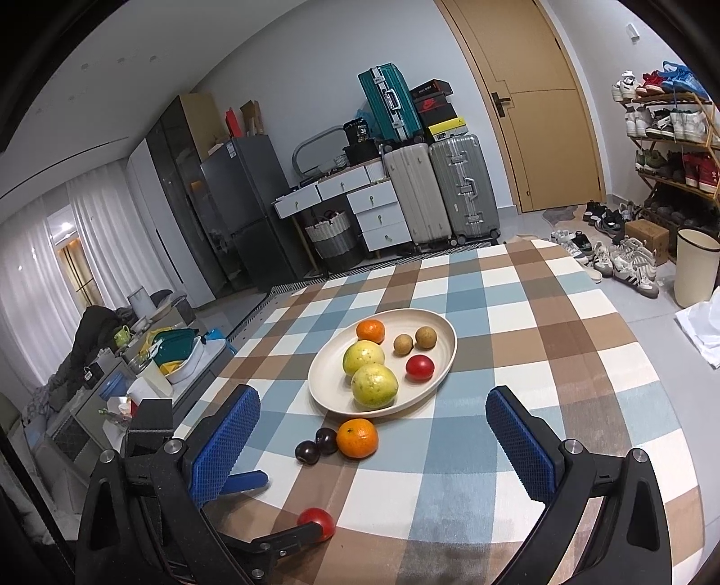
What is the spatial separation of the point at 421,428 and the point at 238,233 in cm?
310.1

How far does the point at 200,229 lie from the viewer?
124.16 inches

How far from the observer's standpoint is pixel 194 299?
3529 mm

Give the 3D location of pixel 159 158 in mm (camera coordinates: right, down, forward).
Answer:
(-3048, -2180, 2568)

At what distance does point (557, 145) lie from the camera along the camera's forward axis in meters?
1.885

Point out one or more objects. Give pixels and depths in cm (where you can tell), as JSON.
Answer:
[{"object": "plums", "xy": [321, 443], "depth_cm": 27.9}, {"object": "tomato", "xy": [326, 520], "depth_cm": 19.0}, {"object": "white bin", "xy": [695, 265]}, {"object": "plate", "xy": [438, 377]}]

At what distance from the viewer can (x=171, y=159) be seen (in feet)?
8.526

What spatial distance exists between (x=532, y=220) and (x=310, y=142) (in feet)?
7.784

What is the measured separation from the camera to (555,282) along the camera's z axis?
40.5cm

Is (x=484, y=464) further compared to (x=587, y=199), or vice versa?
(x=587, y=199)

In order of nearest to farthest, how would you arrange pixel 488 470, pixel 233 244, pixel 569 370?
pixel 488 470 → pixel 569 370 → pixel 233 244

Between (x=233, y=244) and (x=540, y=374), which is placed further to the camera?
(x=233, y=244)

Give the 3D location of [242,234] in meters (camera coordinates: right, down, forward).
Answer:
(-1.452, -0.858, 2.747)

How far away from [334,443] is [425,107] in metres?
2.308

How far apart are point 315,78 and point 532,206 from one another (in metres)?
2.618

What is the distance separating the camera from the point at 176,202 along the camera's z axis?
297.6 centimetres

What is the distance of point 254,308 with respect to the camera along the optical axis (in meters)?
2.692

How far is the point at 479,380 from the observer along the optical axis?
30.4 centimetres
